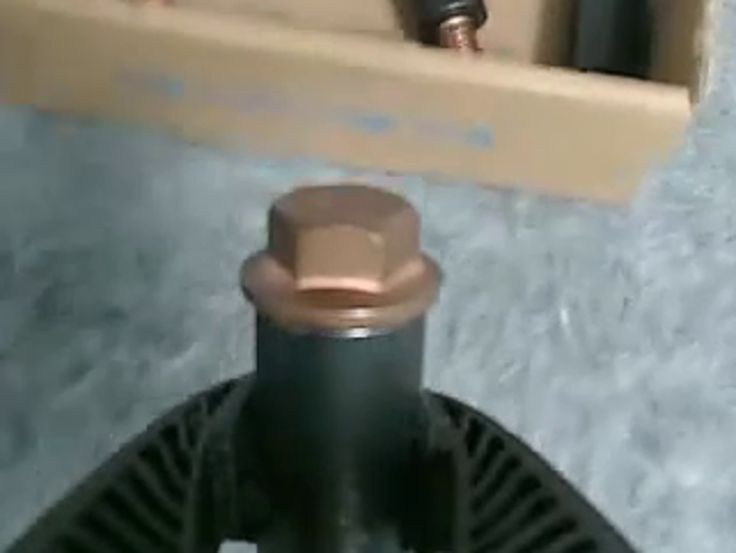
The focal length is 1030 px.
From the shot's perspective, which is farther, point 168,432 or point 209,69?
point 209,69

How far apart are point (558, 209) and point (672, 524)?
0.238ft

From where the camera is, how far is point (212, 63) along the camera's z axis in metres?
0.208

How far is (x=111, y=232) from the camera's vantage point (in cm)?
23.9

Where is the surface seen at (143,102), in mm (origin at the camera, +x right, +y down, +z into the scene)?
(-50, -39, 230)

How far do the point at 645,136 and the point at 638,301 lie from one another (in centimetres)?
4.3

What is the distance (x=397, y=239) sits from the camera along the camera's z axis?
107 millimetres

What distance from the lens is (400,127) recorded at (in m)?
0.219

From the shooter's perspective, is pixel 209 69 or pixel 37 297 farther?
pixel 37 297

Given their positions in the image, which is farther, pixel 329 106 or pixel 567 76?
pixel 329 106

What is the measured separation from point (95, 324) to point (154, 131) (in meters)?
0.048

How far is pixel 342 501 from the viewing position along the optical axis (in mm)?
114

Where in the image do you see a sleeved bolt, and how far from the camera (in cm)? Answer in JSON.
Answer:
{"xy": [338, 395], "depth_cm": 10.8}

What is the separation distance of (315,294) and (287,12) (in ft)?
0.541

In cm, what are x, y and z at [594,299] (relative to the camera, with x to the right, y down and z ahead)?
(5.1, 0.5, 23.1)

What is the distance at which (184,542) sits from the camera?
9.9cm

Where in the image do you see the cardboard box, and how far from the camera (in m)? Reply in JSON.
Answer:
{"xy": [324, 104], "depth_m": 0.216}

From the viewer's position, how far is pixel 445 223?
0.238m

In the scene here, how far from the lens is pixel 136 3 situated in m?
0.199
